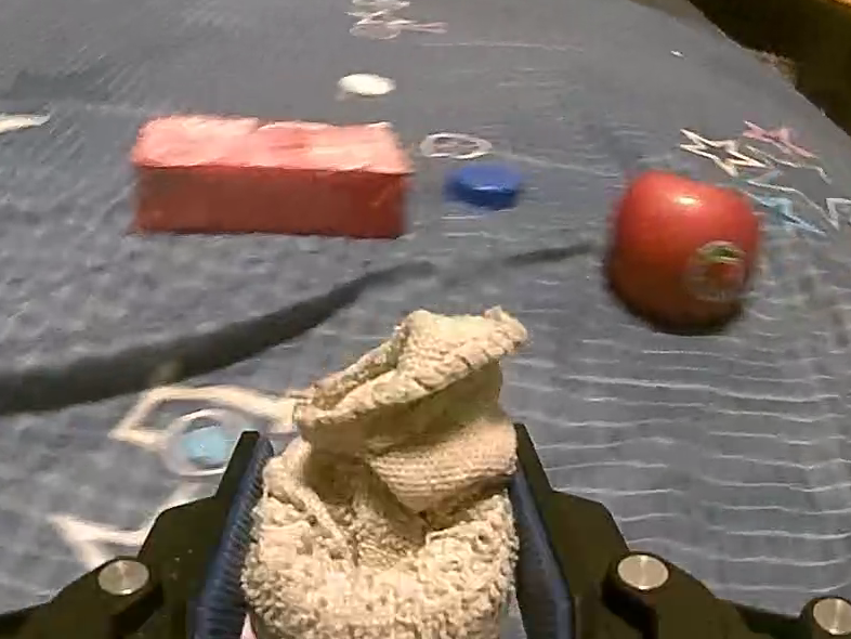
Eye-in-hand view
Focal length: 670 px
Operator: If depth keying removed only the more distant of the red apple at 685,249 and the crumpled grey knitted rag at 391,529, would the crumpled grey knitted rag at 391,529 stay in the picture?
Robot: Yes
Operator: Moving a pointer rightward across the image, is the crumpled grey knitted rag at 391,529 reached after the red apple at 685,249?
Robot: No
Operator: If the picture were mirrored vertically, on which side of the red apple at 685,249 would the crumpled grey knitted rag at 391,529 show up, right or left?
Robot: Left
Operator: Which vertical line of a 3x3 composition grid lies farther from the red rectangular box at 272,177: left or right?
Robot: Right
Operator: Would the crumpled grey knitted rag at 391,529 need a longer hook than the red apple at 685,249 to pull it in to the camera?
Robot: No
Operator: If you cropped rows off the bottom of the photo one at a time, which of the crumpled grey knitted rag at 391,529 or the blue bottle cap at 485,187 would disappear first?
Robot: The crumpled grey knitted rag
